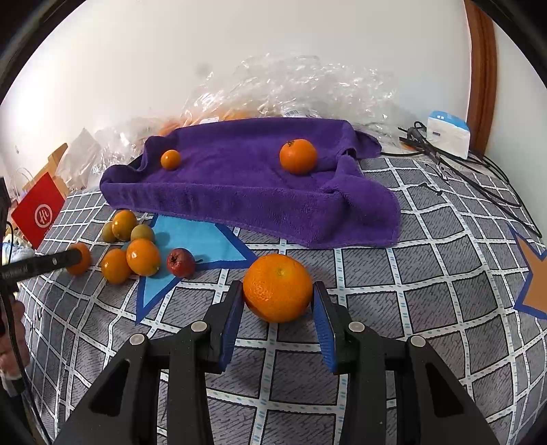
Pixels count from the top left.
[request] Work out how far the point at 210,102 is from the camera's viewpoint.
1. 23.6 cm
2. 60.7 cm
3. 14.7 cm
4. 37.9 cm
[reply] 4
[request] How far back from the lens is the point at 192,334?
1. 6.9 cm
2. 14.5 cm
3. 4.8 cm
4. 10.0 cm
[reply] 1
[request] What's the distance from my viewpoint to the point at 422,252?
1. 14.0 cm
2. 21.1 cm
[reply] 1
[request] please estimate depth for the point at 350,166
1. 17.7 cm
2. 34.6 cm
[reply] 1
